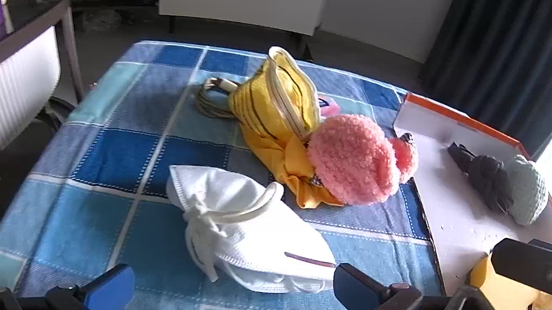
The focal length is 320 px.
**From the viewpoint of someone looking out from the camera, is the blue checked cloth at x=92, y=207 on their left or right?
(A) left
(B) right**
(A) left

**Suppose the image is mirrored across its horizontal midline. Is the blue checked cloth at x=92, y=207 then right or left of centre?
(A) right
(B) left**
(B) left

